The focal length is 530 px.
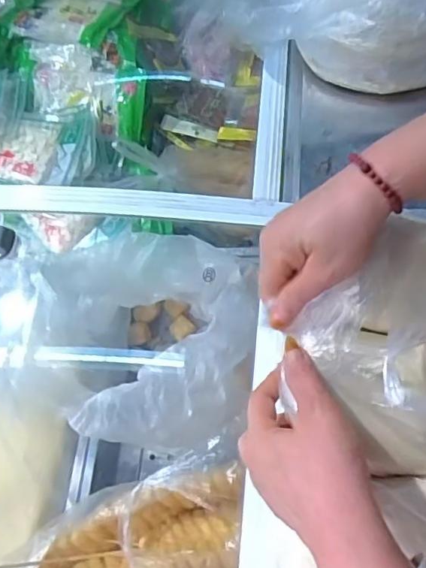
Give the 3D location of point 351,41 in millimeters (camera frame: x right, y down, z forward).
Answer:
(153, -266, 552)

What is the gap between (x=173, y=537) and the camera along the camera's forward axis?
1.812 feet

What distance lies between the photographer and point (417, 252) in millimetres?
419

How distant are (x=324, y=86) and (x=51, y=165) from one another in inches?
15.73

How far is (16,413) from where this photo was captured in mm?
629

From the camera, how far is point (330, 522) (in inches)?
11.35

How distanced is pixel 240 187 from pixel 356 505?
0.57 meters

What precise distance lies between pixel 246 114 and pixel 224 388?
47.2 centimetres

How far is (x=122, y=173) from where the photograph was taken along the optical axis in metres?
0.82

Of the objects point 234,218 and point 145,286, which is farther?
point 145,286

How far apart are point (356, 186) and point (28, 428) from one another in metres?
0.48

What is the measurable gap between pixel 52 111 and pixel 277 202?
1.482 feet

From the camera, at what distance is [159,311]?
807 mm

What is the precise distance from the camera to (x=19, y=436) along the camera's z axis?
63.3cm

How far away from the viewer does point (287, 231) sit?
0.37 meters

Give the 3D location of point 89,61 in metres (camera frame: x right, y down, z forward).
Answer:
(-0.191, -0.355, 0.858)

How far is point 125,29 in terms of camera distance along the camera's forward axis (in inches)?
34.15

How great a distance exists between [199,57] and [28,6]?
0.947 ft

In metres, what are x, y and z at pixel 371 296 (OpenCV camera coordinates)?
(0.117, 0.008, 0.375)
